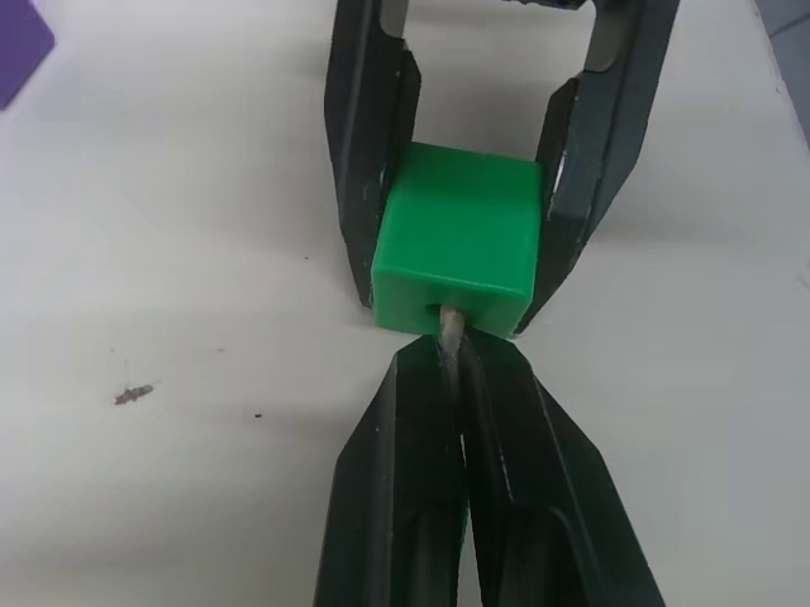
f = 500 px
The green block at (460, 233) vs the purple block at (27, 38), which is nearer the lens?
The green block.
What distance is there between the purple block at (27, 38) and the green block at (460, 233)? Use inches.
5.8in.
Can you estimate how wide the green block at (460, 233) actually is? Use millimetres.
28mm.
